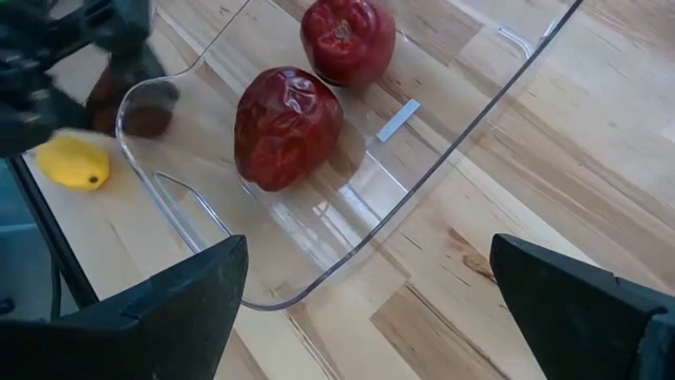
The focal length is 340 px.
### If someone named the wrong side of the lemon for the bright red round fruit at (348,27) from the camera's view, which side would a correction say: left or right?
Right.

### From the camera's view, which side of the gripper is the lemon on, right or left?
Left.

